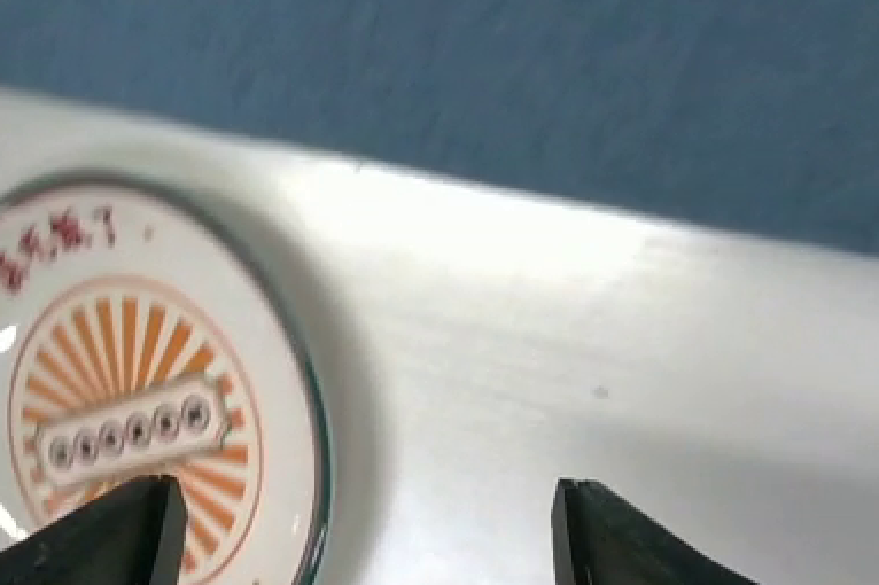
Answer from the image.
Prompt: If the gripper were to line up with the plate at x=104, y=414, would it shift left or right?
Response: Left, that's it.

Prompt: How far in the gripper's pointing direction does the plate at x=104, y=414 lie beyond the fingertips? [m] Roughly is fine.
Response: The plate at x=104, y=414 is 0.13 m ahead.

